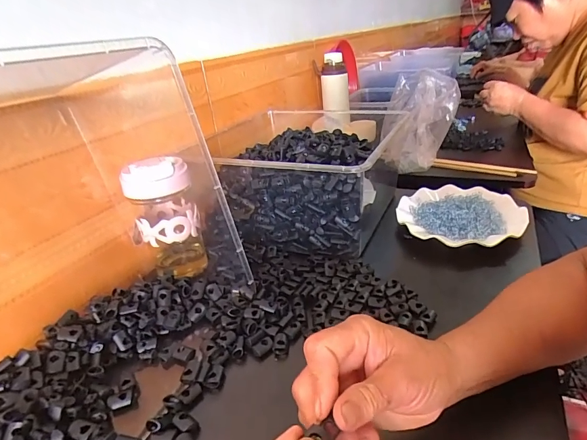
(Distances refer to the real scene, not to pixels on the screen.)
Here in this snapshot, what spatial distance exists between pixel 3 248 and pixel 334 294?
34.1 centimetres

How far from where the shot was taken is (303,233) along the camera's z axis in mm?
529

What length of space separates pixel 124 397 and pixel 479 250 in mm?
433

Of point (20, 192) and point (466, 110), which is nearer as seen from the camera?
point (20, 192)

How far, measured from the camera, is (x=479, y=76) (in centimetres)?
180.6

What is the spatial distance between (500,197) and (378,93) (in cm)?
78.7

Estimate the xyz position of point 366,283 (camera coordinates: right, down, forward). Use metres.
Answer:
(0.091, 0.079, 0.462)

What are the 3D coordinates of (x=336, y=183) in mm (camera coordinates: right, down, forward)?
(54, -45, 470)

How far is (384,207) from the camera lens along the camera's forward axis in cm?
64.9

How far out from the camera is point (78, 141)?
1.447ft

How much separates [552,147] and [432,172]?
364 mm

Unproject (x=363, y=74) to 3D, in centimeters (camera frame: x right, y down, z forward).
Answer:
(24.0, -48.9, 126.6)

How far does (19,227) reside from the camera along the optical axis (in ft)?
1.32

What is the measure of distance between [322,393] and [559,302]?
226 mm

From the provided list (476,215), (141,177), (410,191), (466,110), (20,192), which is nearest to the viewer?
(20,192)

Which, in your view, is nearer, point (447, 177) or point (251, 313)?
point (251, 313)

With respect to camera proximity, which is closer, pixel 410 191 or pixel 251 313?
pixel 251 313

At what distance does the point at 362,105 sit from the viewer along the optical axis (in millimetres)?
1044

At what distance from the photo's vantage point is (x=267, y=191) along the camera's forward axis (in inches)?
20.05

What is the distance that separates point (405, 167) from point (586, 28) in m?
0.51

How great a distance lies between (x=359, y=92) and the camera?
1229 millimetres

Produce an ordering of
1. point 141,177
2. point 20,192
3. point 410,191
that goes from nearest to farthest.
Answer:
point 20,192 < point 141,177 < point 410,191

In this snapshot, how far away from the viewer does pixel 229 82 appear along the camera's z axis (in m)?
0.69
